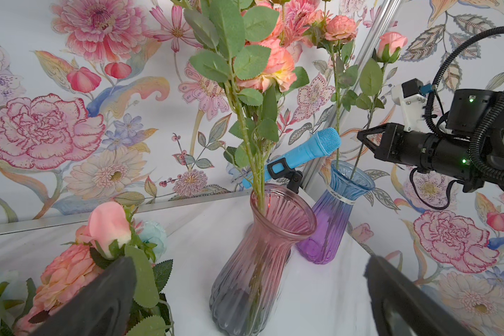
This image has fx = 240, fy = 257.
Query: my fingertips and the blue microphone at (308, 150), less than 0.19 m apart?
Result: No
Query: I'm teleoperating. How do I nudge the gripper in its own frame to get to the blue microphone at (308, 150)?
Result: 0.111 m right, 0.146 m down, 0.344 m forward
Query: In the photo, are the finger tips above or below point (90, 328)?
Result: Above
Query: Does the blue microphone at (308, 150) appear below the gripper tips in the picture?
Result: No
